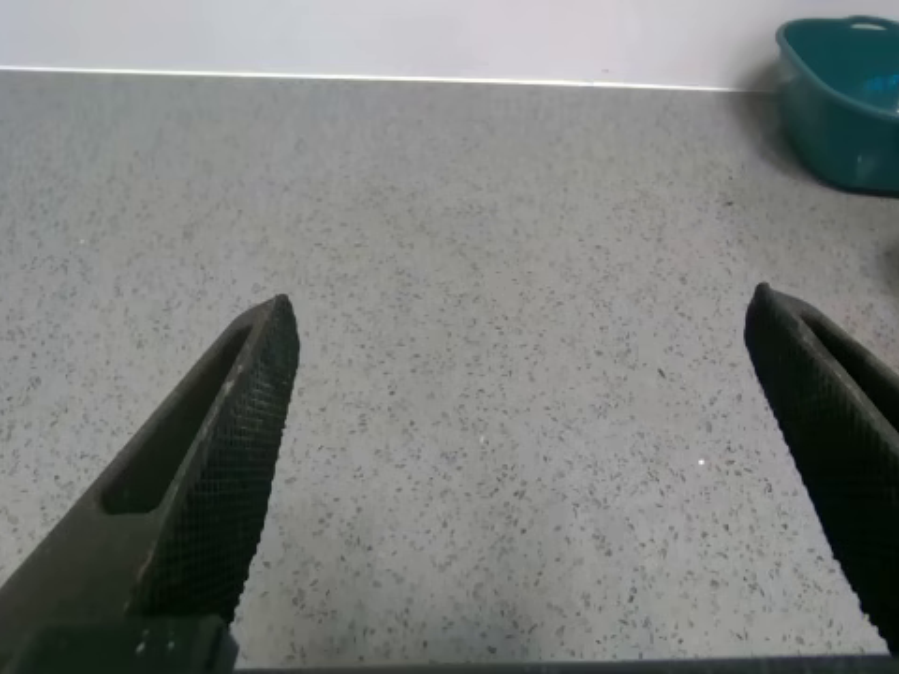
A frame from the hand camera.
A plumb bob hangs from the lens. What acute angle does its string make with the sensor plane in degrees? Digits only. 46
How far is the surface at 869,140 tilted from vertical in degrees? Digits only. 23
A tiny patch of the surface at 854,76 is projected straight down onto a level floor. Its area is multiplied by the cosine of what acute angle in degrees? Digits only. 68
